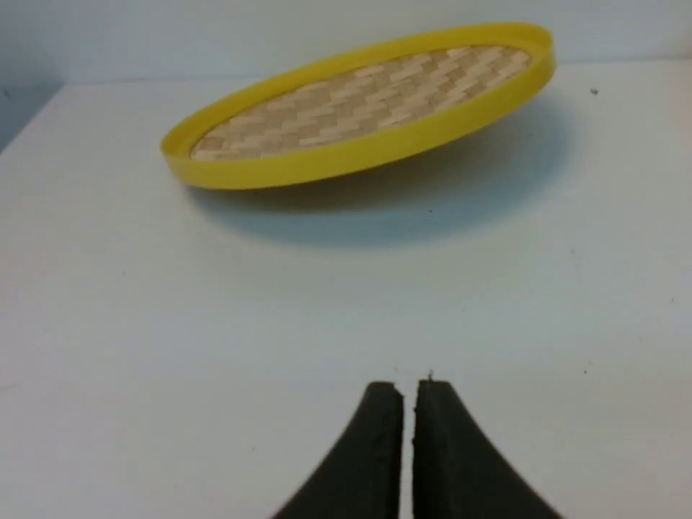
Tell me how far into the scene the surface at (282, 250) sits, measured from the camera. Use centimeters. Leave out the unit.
38.9
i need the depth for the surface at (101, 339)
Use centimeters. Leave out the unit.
34.6
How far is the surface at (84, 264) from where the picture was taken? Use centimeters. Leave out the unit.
39.8
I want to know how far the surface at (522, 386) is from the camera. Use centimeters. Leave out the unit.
29.1
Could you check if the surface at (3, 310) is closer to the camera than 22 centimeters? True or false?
False
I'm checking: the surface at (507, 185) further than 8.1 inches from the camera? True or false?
True
